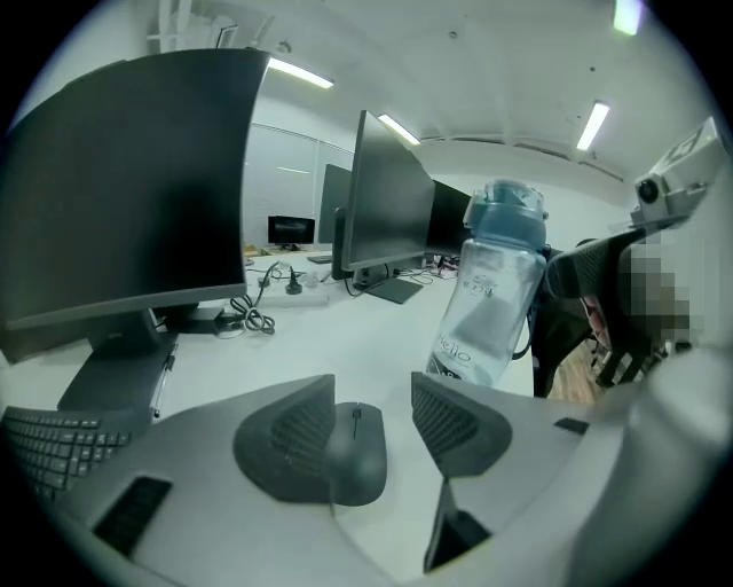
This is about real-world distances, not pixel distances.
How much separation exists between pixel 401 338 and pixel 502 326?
0.227m

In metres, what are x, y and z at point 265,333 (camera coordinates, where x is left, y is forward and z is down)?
(0.189, 0.281, 0.075)

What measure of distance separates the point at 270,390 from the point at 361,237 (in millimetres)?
321

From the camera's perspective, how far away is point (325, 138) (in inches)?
89.29

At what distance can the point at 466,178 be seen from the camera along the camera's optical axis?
3242 mm

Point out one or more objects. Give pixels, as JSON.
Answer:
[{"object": "dark grey plastic computer mouse", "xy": [357, 459]}]

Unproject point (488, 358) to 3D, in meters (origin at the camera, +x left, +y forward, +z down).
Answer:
(-0.107, 0.133, 0.060)

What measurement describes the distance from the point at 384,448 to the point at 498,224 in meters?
0.221

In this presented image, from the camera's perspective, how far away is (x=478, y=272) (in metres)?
0.132

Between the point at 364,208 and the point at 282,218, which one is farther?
the point at 282,218

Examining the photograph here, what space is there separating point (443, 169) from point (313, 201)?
10.693ft

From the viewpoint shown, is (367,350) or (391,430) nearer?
(391,430)

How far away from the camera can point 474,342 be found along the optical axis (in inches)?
5.44

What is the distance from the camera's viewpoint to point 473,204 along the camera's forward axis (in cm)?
13.1

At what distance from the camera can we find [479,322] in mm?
135

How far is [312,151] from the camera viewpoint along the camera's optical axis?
2231 millimetres

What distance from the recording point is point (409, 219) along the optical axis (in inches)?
20.80

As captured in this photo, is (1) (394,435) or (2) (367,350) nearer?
(1) (394,435)
